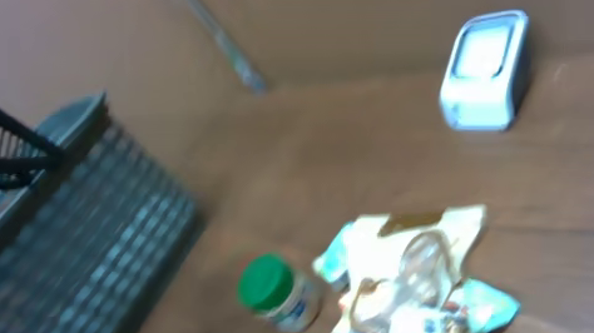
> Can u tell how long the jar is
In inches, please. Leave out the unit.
4.0
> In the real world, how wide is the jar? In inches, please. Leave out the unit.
2.6
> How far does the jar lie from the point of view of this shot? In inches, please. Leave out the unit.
17.7
